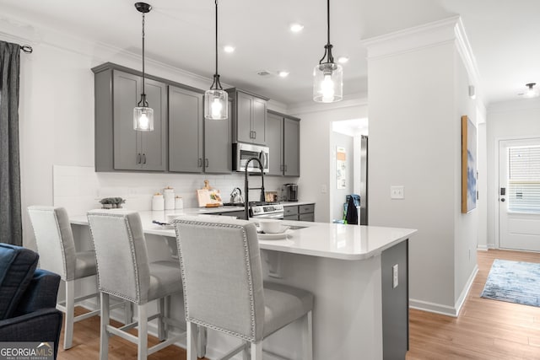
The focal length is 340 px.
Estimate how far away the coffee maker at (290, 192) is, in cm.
614.5
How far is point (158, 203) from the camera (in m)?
3.959
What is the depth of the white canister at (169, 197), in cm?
410.2
